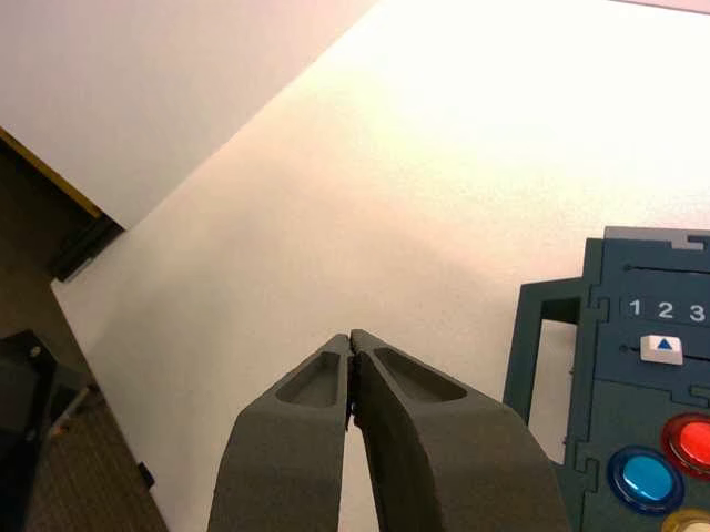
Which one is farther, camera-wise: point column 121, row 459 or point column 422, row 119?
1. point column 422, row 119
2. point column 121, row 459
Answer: 1. point column 422, row 119
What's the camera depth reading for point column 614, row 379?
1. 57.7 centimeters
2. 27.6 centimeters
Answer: 2. 27.6 centimeters
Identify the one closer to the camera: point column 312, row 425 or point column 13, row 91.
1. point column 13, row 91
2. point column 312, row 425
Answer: 2. point column 312, row 425
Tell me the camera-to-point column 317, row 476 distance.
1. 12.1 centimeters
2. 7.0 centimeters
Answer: 2. 7.0 centimeters
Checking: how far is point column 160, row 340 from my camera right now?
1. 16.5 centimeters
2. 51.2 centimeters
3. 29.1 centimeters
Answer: 2. 51.2 centimeters
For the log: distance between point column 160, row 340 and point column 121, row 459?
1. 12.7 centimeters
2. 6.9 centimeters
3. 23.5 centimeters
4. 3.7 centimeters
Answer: 1. 12.7 centimeters
